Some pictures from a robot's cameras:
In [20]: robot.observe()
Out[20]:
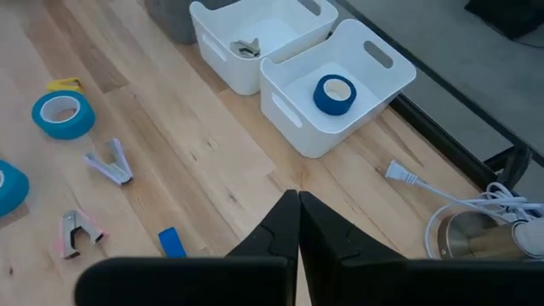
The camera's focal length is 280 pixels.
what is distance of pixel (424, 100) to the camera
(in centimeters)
165.2
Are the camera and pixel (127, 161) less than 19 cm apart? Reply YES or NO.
NO.
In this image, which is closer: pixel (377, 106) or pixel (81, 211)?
pixel (81, 211)
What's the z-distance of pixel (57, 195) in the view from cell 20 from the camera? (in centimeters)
31.6
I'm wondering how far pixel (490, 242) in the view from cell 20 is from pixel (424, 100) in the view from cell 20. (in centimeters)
154.7
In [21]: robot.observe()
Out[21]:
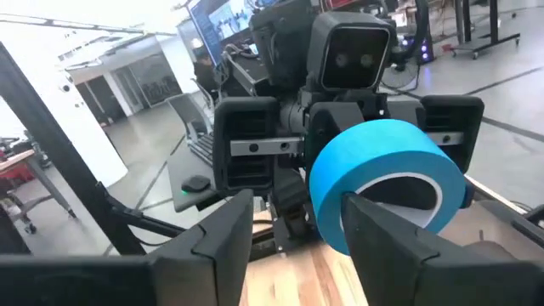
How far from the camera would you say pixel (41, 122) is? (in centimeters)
47.3
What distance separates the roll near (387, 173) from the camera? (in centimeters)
10.1
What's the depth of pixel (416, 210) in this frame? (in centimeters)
11.5
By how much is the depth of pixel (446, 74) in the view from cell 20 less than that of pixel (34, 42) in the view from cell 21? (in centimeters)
149.9
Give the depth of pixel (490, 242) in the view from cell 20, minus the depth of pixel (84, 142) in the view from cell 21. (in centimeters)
-323.6
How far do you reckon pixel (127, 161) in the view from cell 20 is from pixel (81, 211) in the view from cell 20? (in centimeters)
7.5
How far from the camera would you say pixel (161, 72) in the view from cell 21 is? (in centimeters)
459.5
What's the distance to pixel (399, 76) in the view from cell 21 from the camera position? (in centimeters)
370.2
